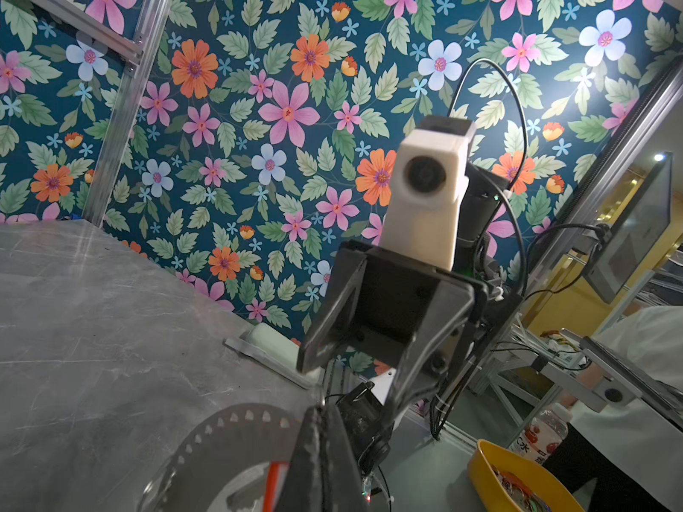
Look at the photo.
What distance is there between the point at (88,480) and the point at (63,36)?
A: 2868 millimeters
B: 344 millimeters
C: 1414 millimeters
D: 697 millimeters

D

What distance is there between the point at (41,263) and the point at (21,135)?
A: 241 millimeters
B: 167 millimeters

A

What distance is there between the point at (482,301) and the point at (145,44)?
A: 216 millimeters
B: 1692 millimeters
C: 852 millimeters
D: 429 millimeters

C

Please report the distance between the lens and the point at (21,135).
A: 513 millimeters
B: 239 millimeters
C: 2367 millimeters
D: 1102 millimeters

A

